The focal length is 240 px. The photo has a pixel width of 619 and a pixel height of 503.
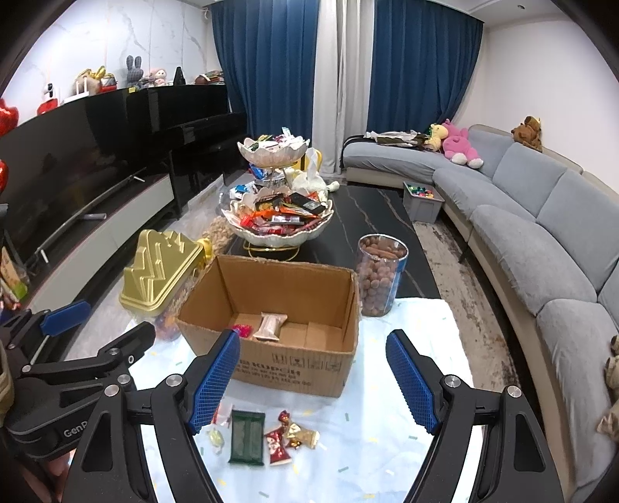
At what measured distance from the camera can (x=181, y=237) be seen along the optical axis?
17.39 inches

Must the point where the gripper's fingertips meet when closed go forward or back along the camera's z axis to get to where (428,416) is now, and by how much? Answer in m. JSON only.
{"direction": "back", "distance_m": 0.062}

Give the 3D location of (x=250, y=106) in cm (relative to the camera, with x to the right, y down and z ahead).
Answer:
(-68.2, -175.0, 212.6)

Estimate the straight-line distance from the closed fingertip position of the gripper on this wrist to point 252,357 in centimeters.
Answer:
18.4

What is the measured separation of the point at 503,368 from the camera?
70.9 centimetres

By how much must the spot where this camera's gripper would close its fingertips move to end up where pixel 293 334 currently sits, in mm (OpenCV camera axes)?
(-37, 89, 299)

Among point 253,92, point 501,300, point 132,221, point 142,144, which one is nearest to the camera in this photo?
point 501,300

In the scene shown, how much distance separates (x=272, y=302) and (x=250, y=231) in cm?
21.2

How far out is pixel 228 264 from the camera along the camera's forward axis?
0.380 meters

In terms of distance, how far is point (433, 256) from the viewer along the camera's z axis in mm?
1318

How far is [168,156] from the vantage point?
4.520 feet

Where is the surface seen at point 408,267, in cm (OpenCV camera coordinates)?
(25.6, 0.3, 60.5)

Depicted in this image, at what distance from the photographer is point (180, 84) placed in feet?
4.465

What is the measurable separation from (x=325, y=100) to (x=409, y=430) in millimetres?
2619

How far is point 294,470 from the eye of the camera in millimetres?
242

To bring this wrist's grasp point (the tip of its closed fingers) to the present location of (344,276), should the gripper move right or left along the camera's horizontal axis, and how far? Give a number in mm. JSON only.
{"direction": "right", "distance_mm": 47}

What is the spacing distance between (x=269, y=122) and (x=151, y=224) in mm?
1669

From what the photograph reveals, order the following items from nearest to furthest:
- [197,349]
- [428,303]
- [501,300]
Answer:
1. [197,349]
2. [428,303]
3. [501,300]

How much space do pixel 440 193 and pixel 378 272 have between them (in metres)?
1.514

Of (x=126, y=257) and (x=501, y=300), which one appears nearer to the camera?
(x=501, y=300)

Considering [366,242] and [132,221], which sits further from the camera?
[132,221]

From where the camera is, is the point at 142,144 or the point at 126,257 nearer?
the point at 126,257

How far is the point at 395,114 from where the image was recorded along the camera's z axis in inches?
81.90

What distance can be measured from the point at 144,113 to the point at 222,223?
4.627 ft

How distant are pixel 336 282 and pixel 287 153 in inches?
14.22

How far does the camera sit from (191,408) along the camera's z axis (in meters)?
0.065

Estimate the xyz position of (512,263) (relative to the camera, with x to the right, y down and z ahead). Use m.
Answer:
(0.799, -0.011, 0.710)
